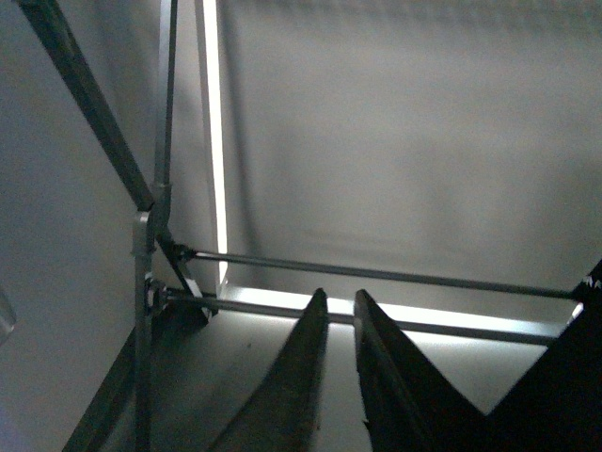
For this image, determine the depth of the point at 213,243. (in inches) I'd say 51.9 in.
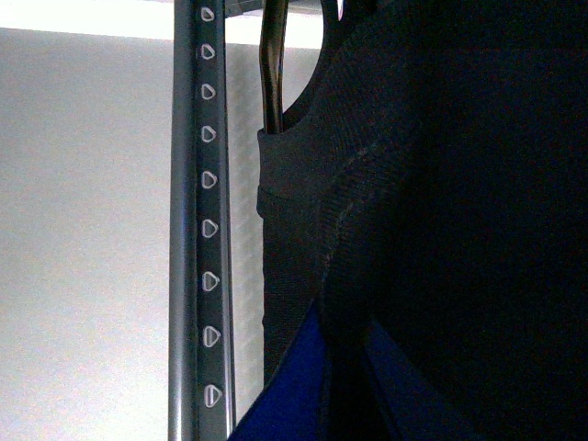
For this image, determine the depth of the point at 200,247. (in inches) I'd say 14.5 in.
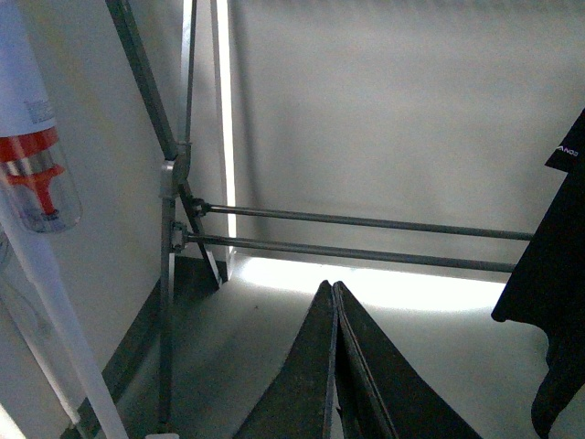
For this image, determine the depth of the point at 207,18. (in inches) I'd say 41.0 in.
